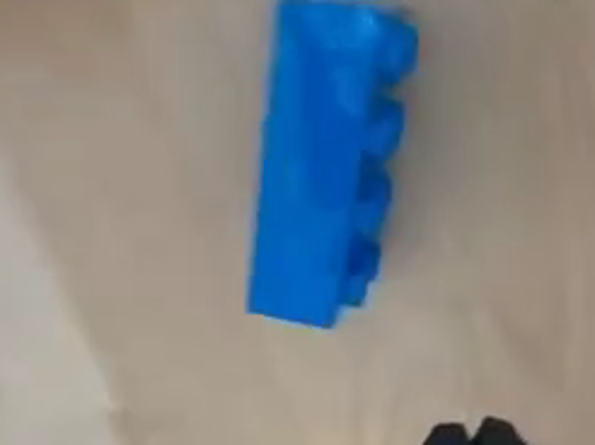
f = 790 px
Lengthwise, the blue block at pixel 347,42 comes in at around 0.071 metres.
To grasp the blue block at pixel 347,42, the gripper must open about 0.027 metres.
